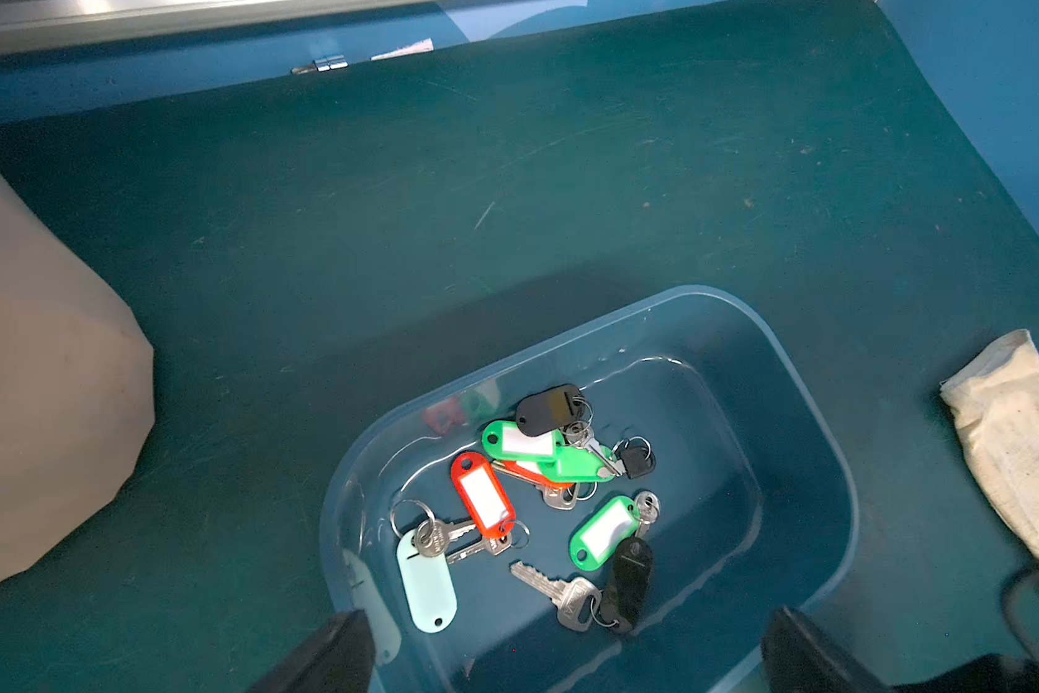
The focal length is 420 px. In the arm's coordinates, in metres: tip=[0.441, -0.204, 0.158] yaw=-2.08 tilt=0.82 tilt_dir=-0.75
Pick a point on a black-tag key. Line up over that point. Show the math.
Black-tag key: pixel (622, 599)
Where the gripper would land: (506, 554)
Gap right in the picture: about 0.064 m
Gap up in the picture: about -0.023 m
Picture right, in the arm's axes = (cos(yaw), sin(yaw)) = (cos(-2.08), sin(-2.08)) = (-0.487, -0.873)
Picture up, in the arm's axes = (-sin(yaw), cos(yaw)) = (0.873, -0.487)
Move = gap right * picture right + gap up * picture up = 0.064 * (-0.487, -0.873) + (-0.023) * (0.873, -0.487) = (-0.051, -0.045) m
Goal = tip + move = (0.441, -0.204) + (-0.051, -0.045) = (0.390, -0.249) m
Distance to move = sqrt((-0.051)^2 + (-0.045)^2) = 0.068 m
Lined up already (within 0.02 m)? 0.068 >= 0.02, so no
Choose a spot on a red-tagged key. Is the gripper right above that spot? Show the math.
Red-tagged key: pixel (486, 500)
Where the gripper would land: (506, 554)
Gap right in the picture: about -0.012 m
Gap up in the picture: about 0.025 m
Picture right, in the arm's axes = (cos(yaw), sin(yaw)) = (cos(-2.08), sin(-2.08)) = (-0.487, -0.873)
Picture up, in the arm's axes = (-sin(yaw), cos(yaw)) = (0.873, -0.487)
Move = gap right * picture right + gap up * picture up = -0.012 * (-0.487, -0.873) + 0.025 * (0.873, -0.487) = (0.028, -0.002) m
Goal = tip + move = (0.441, -0.204) + (0.028, -0.002) = (0.469, -0.206) m
Distance to move = sqrt(0.028^2 + (-0.002)^2) = 0.028 m
Lined up (within 0.02 m)? 0.028 >= 0.02, so no
